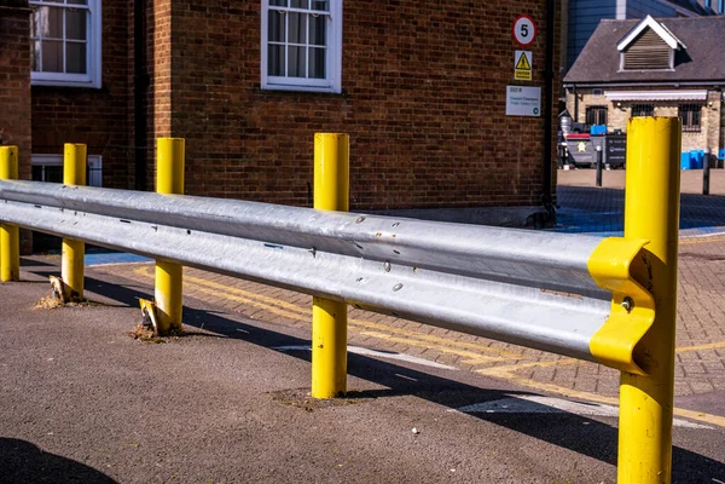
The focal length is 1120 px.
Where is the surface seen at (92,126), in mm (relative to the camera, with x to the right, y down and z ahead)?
(-3434, -1467, 14203)

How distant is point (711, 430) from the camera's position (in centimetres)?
499

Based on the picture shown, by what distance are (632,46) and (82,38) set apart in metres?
39.3

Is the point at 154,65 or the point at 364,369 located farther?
the point at 154,65

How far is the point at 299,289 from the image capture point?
17.0ft

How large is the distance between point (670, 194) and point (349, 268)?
182 cm

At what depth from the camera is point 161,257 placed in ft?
21.0

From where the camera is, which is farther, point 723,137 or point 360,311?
point 723,137

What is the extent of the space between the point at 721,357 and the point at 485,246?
400 centimetres

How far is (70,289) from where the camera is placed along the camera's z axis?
7.86 metres

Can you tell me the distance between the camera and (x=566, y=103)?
52.1m

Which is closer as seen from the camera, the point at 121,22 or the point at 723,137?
the point at 121,22

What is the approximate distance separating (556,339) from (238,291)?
6452mm

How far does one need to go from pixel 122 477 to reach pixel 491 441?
147 centimetres

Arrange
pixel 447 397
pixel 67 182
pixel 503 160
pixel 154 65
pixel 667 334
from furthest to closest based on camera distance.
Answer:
pixel 503 160 > pixel 154 65 > pixel 67 182 > pixel 447 397 > pixel 667 334

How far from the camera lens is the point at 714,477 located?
413 centimetres

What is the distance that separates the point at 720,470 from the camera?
4230 mm

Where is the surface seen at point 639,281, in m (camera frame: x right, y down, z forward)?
(0.83, 0.12, 3.34)

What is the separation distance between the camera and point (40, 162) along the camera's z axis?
45.6 ft

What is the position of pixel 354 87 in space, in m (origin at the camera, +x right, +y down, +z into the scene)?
(-0.11, -2.06, 14.94)

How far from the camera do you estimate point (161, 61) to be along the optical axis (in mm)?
13703

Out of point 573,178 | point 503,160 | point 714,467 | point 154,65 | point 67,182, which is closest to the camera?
point 714,467

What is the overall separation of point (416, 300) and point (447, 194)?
38.2 feet
